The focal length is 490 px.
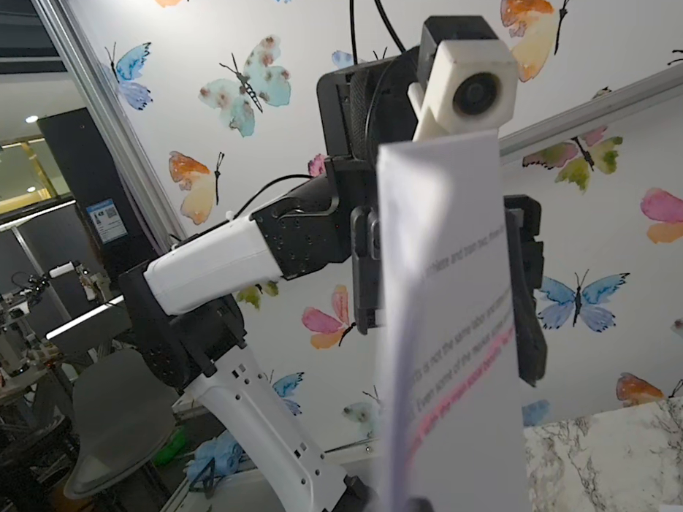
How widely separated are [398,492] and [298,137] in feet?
2.34

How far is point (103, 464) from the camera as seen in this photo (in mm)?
1639

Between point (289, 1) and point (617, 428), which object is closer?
point (617, 428)

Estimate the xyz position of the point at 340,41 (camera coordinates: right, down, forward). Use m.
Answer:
(0.003, -0.289, 0.705)

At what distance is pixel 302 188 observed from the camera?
357 millimetres

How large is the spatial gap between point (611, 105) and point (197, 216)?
633mm

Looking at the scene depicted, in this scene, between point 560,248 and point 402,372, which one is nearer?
point 402,372

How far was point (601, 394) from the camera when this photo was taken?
743 millimetres

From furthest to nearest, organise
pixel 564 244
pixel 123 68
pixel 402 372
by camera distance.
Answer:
pixel 123 68, pixel 564 244, pixel 402 372

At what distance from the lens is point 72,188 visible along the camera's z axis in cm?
90.7

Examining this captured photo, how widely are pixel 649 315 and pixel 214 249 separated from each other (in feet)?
2.05

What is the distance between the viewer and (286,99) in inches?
29.42

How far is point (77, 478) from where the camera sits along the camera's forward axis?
1640 millimetres

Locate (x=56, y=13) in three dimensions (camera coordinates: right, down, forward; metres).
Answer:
(-0.411, -0.330, 0.752)

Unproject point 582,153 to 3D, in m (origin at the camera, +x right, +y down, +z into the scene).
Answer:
(0.336, -0.133, 0.651)

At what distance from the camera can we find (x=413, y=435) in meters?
0.08

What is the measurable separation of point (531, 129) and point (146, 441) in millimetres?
1515

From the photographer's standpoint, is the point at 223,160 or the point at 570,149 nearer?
the point at 570,149

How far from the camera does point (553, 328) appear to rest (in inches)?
29.07

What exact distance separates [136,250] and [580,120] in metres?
0.77

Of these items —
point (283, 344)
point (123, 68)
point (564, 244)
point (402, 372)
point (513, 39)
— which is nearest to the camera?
point (402, 372)

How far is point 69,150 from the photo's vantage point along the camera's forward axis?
883mm

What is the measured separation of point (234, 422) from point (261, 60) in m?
0.48
